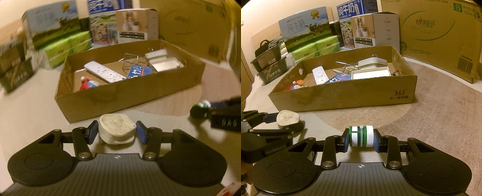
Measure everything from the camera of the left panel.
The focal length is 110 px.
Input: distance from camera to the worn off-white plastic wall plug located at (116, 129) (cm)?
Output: About 12.9 centimetres.
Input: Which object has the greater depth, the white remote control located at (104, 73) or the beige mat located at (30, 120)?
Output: The white remote control.
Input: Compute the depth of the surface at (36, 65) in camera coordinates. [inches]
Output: About 18.3 inches.
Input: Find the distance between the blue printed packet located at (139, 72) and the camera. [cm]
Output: About 24.3 centimetres.
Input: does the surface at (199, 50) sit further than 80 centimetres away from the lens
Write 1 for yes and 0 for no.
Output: 0
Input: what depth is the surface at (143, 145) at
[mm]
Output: About 151 millimetres.
